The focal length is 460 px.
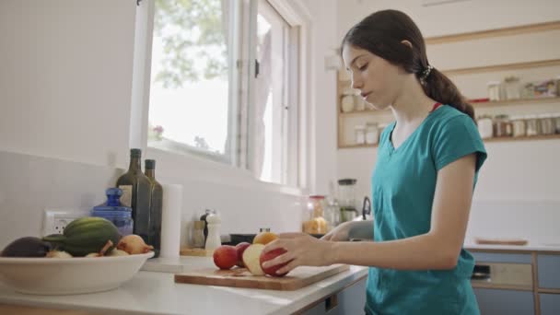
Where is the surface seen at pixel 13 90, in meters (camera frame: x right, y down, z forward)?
(-0.61, -0.15, 1.05)

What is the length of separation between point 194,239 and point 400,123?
922 millimetres

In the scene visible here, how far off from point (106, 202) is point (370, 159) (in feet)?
9.39

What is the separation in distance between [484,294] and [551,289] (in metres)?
0.36

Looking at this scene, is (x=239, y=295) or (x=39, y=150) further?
(x=39, y=150)

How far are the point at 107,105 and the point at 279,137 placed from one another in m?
1.84

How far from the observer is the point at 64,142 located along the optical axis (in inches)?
46.6

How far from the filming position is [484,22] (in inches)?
139

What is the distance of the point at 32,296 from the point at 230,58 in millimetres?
1770

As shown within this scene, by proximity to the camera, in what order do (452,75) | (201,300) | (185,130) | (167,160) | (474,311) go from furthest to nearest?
(452,75) → (185,130) → (167,160) → (474,311) → (201,300)

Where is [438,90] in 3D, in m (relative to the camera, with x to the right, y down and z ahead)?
(0.41, -0.17, 1.19)

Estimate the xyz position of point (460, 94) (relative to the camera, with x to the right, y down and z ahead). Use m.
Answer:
(0.48, -0.17, 1.21)

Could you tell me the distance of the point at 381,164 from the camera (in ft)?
4.04

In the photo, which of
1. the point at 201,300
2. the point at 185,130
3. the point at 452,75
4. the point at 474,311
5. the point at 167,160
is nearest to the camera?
the point at 201,300

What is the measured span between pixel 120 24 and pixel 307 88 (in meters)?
1.99

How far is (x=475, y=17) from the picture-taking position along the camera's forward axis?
140 inches

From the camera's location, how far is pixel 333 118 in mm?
3805

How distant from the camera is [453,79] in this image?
358 centimetres

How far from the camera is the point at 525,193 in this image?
10.8 feet

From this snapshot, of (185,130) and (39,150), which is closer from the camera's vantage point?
(39,150)

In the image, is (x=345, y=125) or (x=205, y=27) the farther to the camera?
(x=345, y=125)

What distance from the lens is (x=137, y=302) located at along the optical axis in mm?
769

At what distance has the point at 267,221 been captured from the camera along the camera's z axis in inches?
96.2
